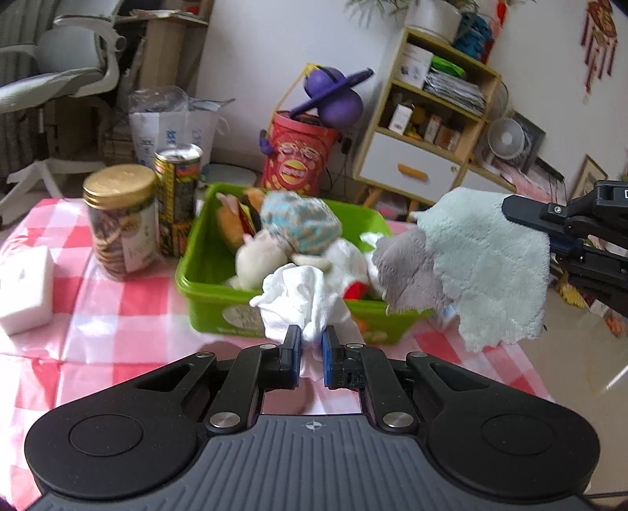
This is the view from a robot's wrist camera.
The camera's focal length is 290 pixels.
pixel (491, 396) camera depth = 6.3 cm
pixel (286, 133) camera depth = 100.9 cm
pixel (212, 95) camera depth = 113.8 cm
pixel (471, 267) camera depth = 16.6 cm
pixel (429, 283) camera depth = 18.3 cm
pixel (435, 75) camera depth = 79.4 cm
